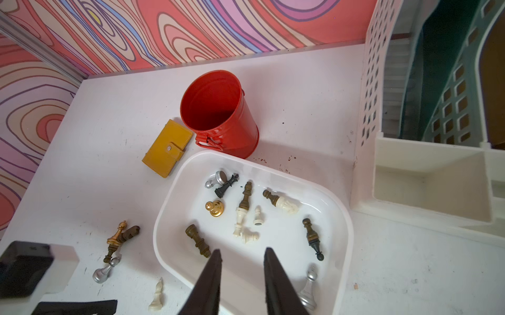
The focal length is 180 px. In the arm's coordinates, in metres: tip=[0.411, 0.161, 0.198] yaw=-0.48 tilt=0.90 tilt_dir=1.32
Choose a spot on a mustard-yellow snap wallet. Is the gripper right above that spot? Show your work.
Mustard-yellow snap wallet: pixel (167, 148)
Where the gripper would land: (279, 246)
Error right in the picture: about -0.217 m
Error up in the picture: about 0.169 m
Picture right, in the arm's axes = (cos(yaw), sin(yaw)) = (cos(-0.48), sin(-0.48)) = (0.887, -0.462)
Picture up, in the arm's axes = (-sin(yaw), cos(yaw)) = (0.462, 0.887)
Move = error right * picture right + error up * picture up = -0.217 * (0.887, -0.462) + 0.169 * (0.462, 0.887) = (-0.114, 0.250) m
Target = tip + move = (0.411, 0.161) + (-0.114, 0.250) = (0.297, 0.411) m
Distance to move = sqrt((-0.114)^2 + 0.250^2) = 0.275 m
Lined up (within 0.02 m)? 0.275 >= 0.02, so no
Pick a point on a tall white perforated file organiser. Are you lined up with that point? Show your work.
Tall white perforated file organiser: pixel (374, 82)
Where the gripper would land: (279, 246)
Error right in the picture: about 0.146 m
Error up in the picture: about 0.190 m
Picture right, in the arm's axes = (cos(yaw), sin(yaw)) = (cos(-0.48), sin(-0.48)) = (0.887, -0.462)
Picture up, in the arm's axes = (-sin(yaw), cos(yaw)) = (0.462, 0.887)
Move = error right * picture right + error up * picture up = 0.146 * (0.887, -0.462) + 0.190 * (0.462, 0.887) = (0.217, 0.101) m
Target = tip + move = (0.411, 0.161) + (0.217, 0.101) = (0.628, 0.262) m
Distance to move = sqrt(0.217^2 + 0.101^2) = 0.239 m
Lined up (within 0.02 m)? 0.239 >= 0.02, so no
